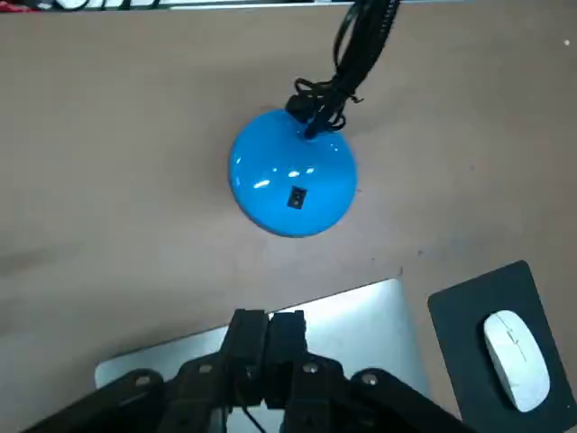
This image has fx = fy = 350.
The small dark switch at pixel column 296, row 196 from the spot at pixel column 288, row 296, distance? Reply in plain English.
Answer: About 10.1 cm, straight-line.
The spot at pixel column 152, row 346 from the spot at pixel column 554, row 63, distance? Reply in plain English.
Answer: About 66.4 cm, straight-line.
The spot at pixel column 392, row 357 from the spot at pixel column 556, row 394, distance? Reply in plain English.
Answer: About 23.6 cm, straight-line.
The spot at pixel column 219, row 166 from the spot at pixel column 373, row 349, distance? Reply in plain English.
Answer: About 24.7 cm, straight-line.
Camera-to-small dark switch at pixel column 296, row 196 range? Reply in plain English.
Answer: Maybe 33.6 cm.
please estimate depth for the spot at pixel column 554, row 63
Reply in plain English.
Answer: 52.5 cm or so.
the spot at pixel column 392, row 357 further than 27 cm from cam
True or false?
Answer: true
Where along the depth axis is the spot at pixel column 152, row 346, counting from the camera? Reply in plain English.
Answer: It's 30.5 cm away.
